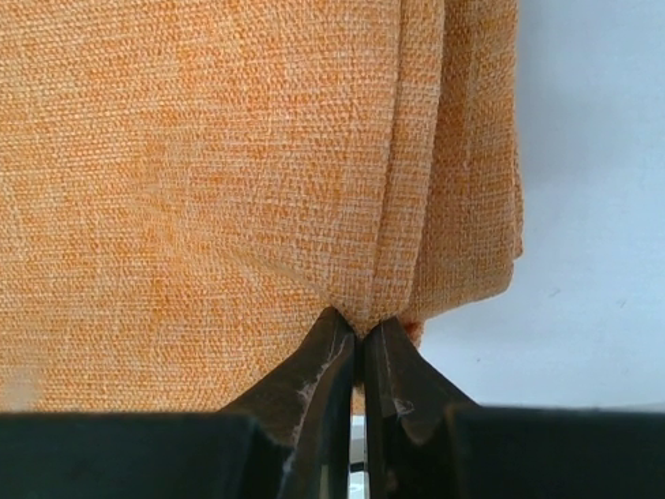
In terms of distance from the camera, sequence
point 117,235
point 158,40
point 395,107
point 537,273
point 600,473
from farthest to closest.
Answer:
point 537,273
point 117,235
point 158,40
point 395,107
point 600,473

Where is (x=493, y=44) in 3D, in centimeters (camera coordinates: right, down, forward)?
(4.5, -5.7, 14.6)

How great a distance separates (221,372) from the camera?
0.573ft

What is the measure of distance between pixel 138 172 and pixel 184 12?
5.2 centimetres

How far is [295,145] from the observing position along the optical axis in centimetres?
14.5

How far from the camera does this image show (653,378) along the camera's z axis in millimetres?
240

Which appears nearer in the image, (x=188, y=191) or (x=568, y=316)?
(x=188, y=191)

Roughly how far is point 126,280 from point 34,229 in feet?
0.125

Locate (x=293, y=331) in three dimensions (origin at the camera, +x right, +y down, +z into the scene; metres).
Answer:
(-0.012, 0.025, 0.164)

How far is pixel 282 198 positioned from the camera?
0.148m

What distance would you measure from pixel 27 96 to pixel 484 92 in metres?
0.144

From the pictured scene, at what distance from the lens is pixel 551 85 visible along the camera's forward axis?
0.192 meters

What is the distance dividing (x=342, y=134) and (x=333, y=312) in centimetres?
4.6

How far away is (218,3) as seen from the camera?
0.499 ft

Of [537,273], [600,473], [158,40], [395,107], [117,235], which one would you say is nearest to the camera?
[600,473]

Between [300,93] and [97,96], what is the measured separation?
7.4cm

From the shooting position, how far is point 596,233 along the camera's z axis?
214mm

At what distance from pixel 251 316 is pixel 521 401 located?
148 mm

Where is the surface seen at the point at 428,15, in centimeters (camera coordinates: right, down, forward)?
(2.4, -5.8, 13.1)

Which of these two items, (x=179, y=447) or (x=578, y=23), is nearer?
(x=179, y=447)

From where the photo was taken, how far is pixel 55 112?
179mm

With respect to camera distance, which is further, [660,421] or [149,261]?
[149,261]

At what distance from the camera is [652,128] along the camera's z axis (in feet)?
0.643
